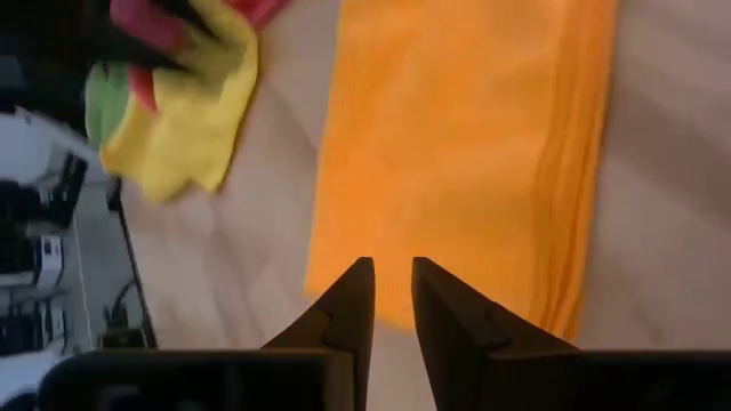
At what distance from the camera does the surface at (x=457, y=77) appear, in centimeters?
19.3

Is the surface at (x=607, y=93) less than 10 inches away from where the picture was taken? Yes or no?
Yes

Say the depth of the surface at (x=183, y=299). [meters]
0.385

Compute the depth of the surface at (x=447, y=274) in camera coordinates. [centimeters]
9.2

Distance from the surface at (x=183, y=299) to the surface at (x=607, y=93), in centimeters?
39.9

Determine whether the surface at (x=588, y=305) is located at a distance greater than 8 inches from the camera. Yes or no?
No

